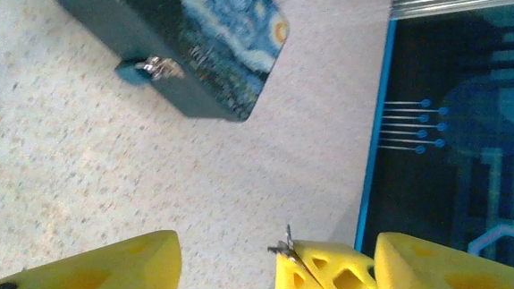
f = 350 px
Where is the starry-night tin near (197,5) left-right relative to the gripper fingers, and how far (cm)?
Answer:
6.4 cm left
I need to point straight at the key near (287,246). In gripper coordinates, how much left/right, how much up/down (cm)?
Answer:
0.5 cm right; 5.4 cm down
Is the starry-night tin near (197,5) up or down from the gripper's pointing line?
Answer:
up
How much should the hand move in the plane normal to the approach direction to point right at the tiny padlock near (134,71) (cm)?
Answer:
11.9 cm left; 2.0 cm down
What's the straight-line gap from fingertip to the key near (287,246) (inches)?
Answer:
3.0 in
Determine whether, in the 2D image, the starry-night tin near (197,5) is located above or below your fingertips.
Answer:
above
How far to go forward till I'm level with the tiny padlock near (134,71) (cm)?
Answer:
20.3 cm
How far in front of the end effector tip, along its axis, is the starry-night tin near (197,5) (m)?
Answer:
0.215 m
